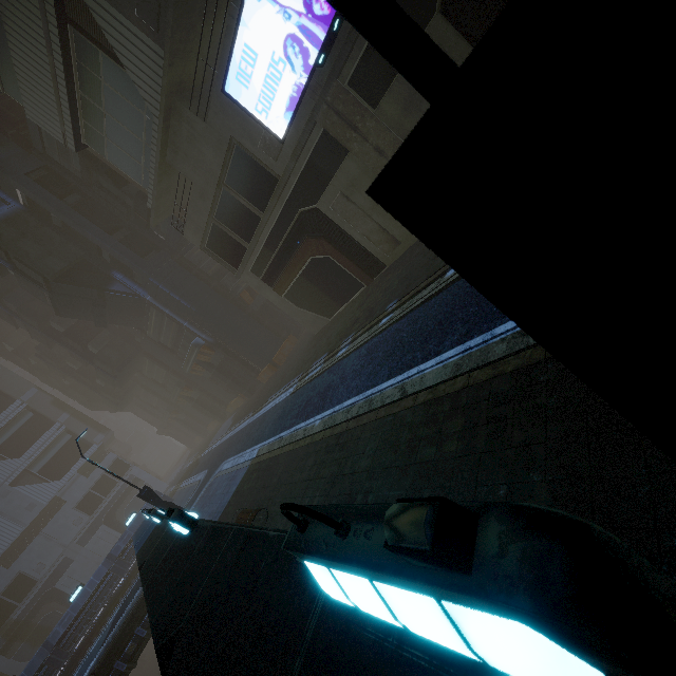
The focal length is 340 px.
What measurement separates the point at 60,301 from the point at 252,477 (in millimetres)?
25040

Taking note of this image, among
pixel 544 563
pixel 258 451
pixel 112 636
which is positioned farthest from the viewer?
pixel 112 636

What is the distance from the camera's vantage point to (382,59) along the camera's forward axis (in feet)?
35.2

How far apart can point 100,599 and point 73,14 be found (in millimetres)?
37803

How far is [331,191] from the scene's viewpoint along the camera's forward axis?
14641 mm

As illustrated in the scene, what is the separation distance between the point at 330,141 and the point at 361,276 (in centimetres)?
634

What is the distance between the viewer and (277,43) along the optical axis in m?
11.3

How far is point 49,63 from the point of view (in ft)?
51.4

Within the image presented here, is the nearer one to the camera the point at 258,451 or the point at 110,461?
the point at 258,451

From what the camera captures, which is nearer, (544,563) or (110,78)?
(544,563)

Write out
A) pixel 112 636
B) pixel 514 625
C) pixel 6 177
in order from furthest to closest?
1. pixel 6 177
2. pixel 112 636
3. pixel 514 625

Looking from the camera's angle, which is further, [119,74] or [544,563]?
[119,74]

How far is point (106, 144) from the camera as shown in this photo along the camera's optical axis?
1867 cm

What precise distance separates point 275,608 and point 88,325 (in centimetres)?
4254

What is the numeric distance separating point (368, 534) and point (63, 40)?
22.9 meters

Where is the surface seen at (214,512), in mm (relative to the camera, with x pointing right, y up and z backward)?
(-5239, -7443, -14391)

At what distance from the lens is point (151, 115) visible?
53.3ft

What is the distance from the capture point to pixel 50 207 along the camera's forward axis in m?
24.4

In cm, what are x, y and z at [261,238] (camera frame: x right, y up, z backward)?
(-413, 538, -1823)

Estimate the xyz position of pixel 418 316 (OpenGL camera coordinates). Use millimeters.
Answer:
(2137, 573, -8938)

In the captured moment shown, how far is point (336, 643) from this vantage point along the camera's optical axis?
1.44 m

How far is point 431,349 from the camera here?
7125 mm

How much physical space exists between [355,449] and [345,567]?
6.28m
